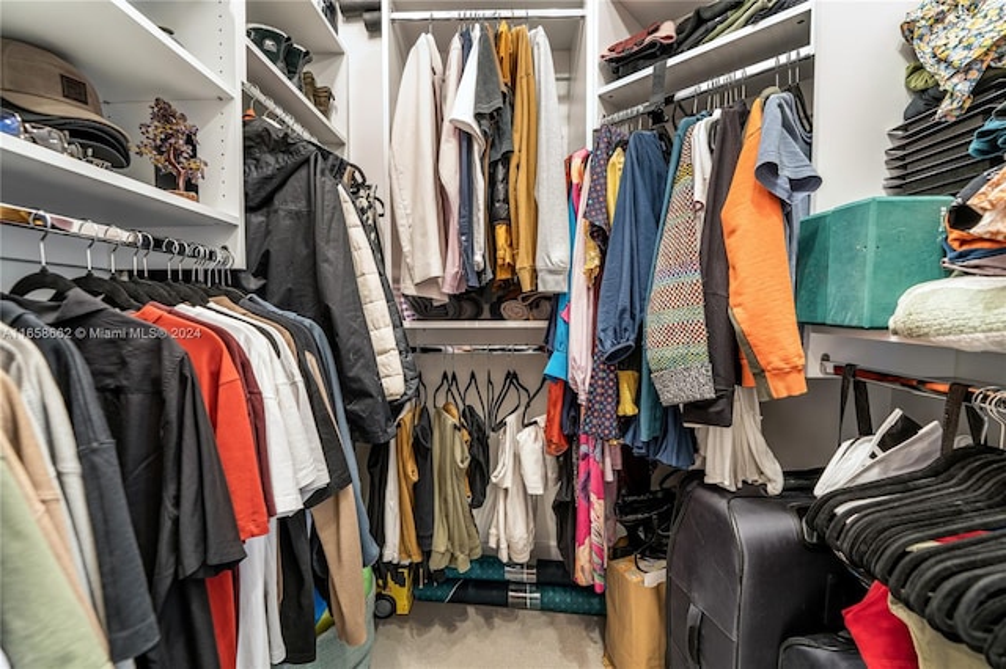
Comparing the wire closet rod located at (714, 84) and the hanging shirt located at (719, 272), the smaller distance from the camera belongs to the hanging shirt.
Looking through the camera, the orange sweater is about 1.29 meters away.
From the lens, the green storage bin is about 1.21 meters away.
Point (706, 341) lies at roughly 1.35 meters from the camera.
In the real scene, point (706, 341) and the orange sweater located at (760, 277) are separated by 0.19 meters, point to point.
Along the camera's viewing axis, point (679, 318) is 1.39 meters out.
